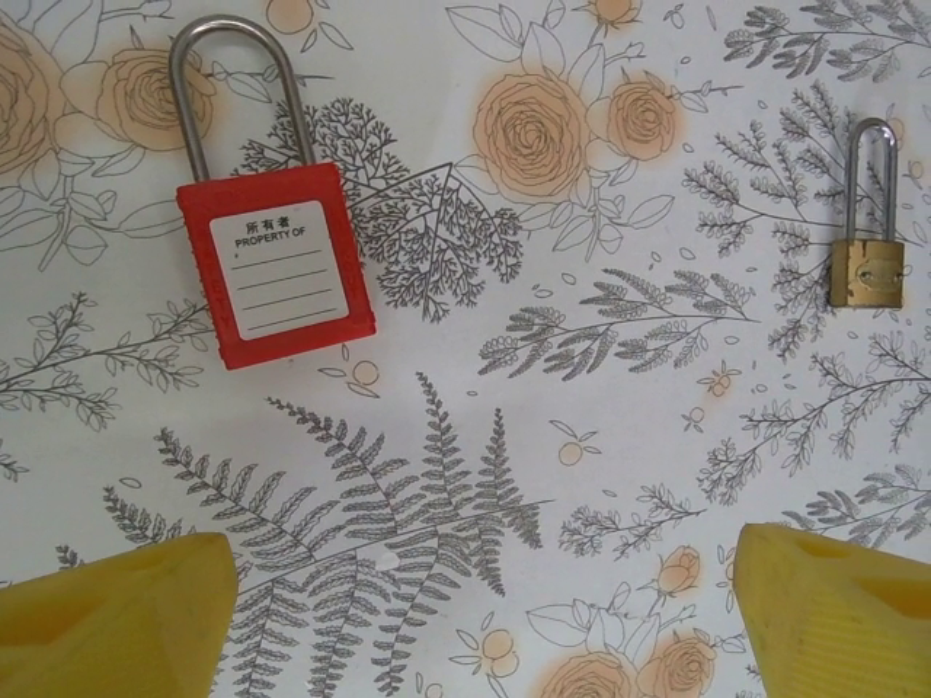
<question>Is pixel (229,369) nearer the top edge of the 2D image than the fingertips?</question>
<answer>yes</answer>
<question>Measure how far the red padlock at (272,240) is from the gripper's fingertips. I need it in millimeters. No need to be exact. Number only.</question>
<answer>91</answer>
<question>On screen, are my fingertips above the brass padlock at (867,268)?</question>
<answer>no</answer>
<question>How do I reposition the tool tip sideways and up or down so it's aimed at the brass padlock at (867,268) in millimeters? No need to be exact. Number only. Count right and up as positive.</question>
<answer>(147, 7)</answer>
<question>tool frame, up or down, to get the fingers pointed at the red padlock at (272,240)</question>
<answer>up</answer>
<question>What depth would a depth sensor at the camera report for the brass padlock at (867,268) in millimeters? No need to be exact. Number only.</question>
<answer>211</answer>
